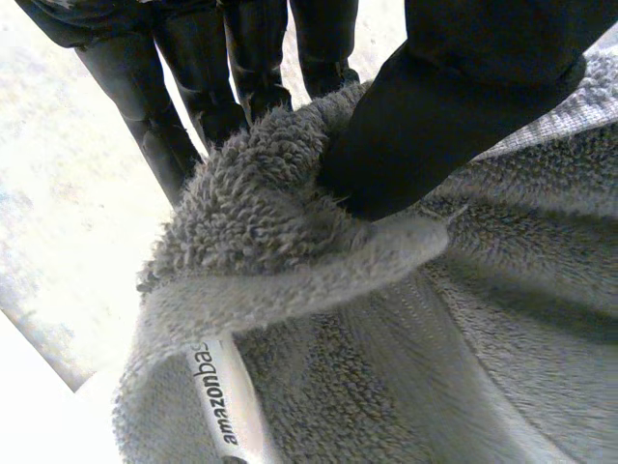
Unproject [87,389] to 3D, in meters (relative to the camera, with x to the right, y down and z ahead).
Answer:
(-0.339, 0.234, 0.572)

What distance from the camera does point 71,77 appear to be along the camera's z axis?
1.798 feet

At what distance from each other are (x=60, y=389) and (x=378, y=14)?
31.66 inches

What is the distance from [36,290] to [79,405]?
186mm

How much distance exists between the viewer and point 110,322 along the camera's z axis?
0.609 meters

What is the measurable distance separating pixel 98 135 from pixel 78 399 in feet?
1.296

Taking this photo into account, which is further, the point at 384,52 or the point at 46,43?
the point at 384,52

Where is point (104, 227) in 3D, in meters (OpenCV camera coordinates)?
(-0.320, -0.012, 0.588)

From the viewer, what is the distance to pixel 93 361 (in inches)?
23.95

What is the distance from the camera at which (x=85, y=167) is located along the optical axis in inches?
22.41

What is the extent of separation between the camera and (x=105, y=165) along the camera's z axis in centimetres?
57.6

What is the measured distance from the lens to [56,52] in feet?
1.766

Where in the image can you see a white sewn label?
[220, 396]

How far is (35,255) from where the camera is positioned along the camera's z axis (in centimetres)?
56.6

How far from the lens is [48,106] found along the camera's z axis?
21.45 inches

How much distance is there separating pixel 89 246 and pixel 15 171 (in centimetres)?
14.3
